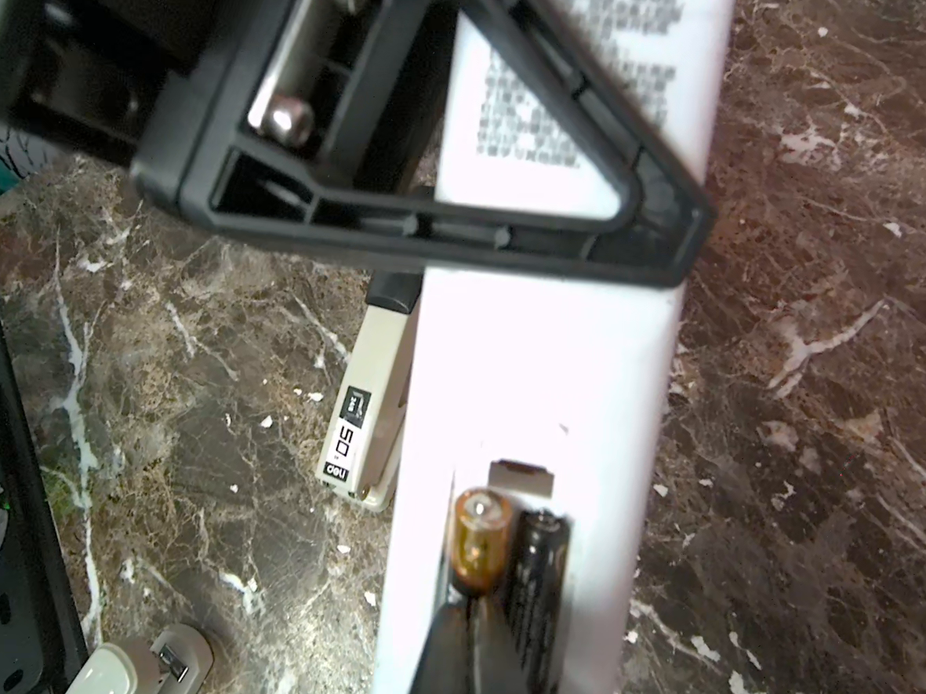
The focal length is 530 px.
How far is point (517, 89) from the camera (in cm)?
9.4
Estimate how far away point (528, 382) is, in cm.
9.5
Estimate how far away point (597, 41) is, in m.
0.092
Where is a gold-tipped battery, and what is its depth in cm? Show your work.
Position in the image: (481, 510)
Edges: (448, 539), (511, 546)
Apparent size = √((511 − 448)² + (546 − 539)²) = 63 px
Physical size ≈ 1.1 cm
Depth = focal length × physical size ÷ apparent size = 530 × 1.1 ÷ 63 = 9.3 cm
